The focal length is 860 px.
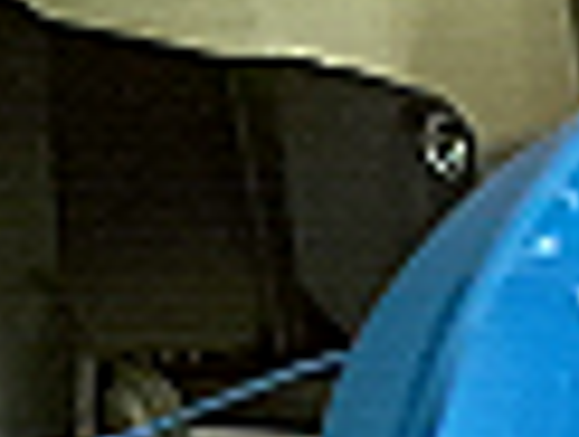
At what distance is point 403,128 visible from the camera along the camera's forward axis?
0.746 metres

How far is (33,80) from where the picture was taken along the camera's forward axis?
51.5 centimetres

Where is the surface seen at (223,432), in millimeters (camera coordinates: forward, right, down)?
(420, -33, 103)

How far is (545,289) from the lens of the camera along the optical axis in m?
0.189

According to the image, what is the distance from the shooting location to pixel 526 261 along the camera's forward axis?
0.609 feet

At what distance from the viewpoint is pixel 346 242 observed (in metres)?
0.664

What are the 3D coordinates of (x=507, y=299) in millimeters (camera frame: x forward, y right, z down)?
(185, 44, 16)

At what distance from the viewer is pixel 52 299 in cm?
48.1

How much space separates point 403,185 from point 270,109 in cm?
13.6

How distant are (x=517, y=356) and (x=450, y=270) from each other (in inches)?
2.27

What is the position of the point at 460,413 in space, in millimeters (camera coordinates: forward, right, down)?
(184, 34, 40)

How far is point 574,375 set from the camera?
0.194 metres

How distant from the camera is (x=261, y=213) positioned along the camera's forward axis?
645mm

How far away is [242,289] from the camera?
2.039ft
